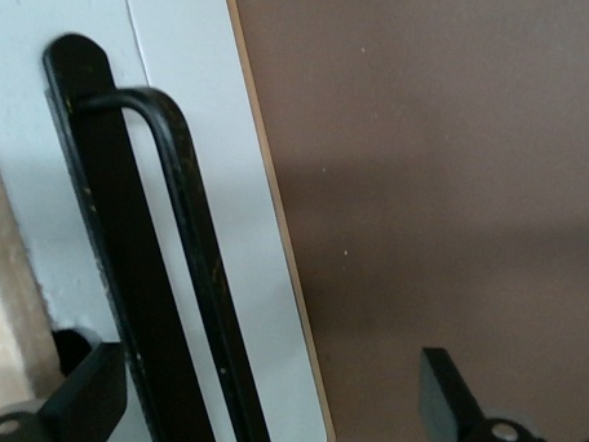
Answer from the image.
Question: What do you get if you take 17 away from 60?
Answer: Taking 17 away from 60 leaves 43.

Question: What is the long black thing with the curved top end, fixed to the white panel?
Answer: It's a pull handle on a long backing plate.

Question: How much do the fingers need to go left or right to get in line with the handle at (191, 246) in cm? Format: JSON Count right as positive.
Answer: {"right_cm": -3}

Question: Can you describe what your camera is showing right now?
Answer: I'm looking closely at a white panel, probably a door, with a long black pull attached to it. A plain brown surface fills the right side, and parts of my dark gripper show along the bottom edge.

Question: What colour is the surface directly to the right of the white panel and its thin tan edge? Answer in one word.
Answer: Brown.

